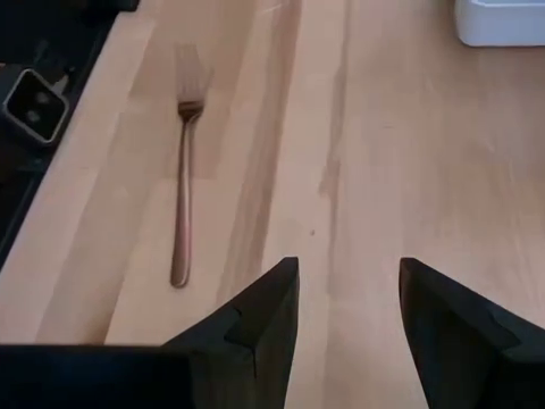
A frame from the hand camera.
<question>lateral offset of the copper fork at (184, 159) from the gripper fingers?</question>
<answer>left 113 mm</answer>
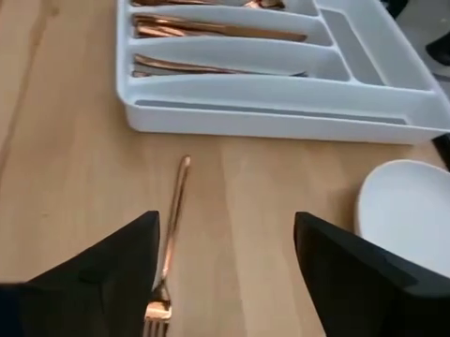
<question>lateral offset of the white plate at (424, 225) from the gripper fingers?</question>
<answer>right 219 mm</answer>
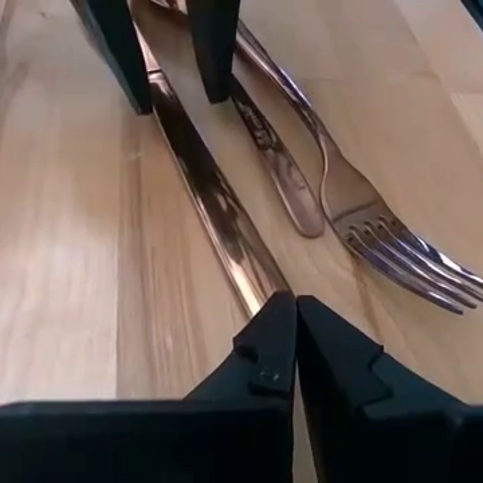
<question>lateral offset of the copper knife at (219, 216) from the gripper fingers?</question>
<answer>left 23 mm</answer>
